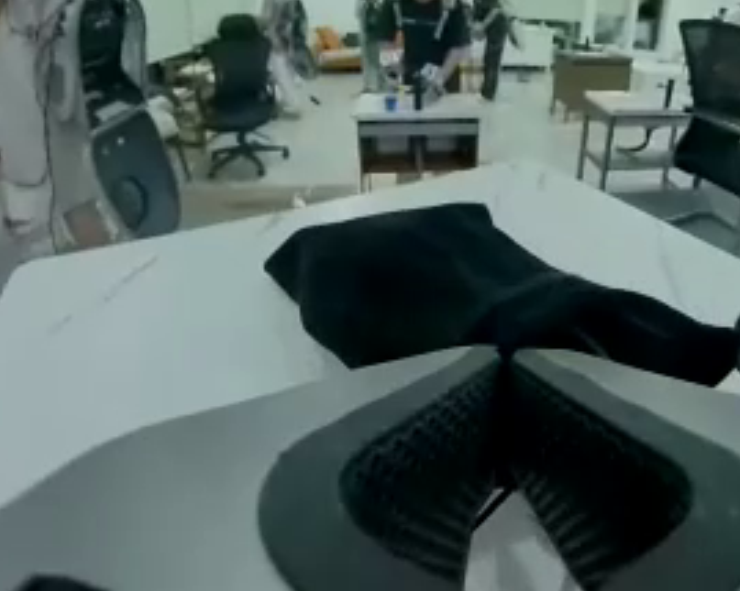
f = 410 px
Give me the depth of the surface at (281, 317). Roughly is fine. Don't use digits.
=> thirty-eight centimetres
I'm wondering how far the surface at (169, 133) is from the surface at (202, 160). Roughly is fine. Don't use digits.
=> fifty-one centimetres
From where this photo was taken, how far away is the surface at (394, 166)? Roughly is fine. Don't use digits.
=> two hundred seven centimetres
I want to know how far the surface at (705, 48) is from the camera. Roughly is fine. Don't use digits.
=> one hundred two centimetres
Compute the depth of the surface at (306, 97) in camera coordinates. Roughly is fine. Don't use digits.
=> four hundred seventy-two centimetres
camera to the surface at (169, 133) distance pls
Roughly is fine. Don't use digits.
=> two hundred eighty-one centimetres
The surface at (471, 130) or the surface at (202, 160), farther from camera?
=> the surface at (202, 160)
Please give distance of the surface at (705, 48) from the surface at (394, 166). Roughly is fine. Don't use digits.
=> one hundred fifty-six centimetres
